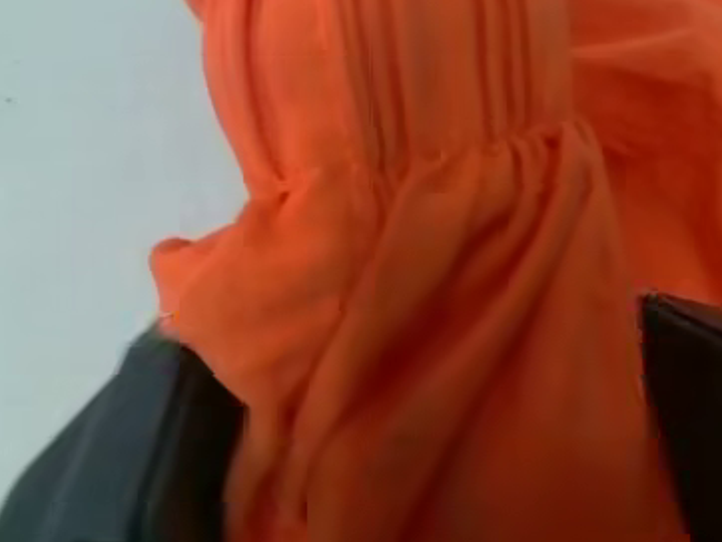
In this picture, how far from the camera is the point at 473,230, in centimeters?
Around 7.8 centimeters.
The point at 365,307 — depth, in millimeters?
Around 75 millimeters.
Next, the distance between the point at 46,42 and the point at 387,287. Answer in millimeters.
Around 298 millimeters.
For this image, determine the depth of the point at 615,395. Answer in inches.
Around 3.2 inches.
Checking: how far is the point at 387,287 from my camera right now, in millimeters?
Around 75 millimeters.
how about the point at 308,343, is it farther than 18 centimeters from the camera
Nope.
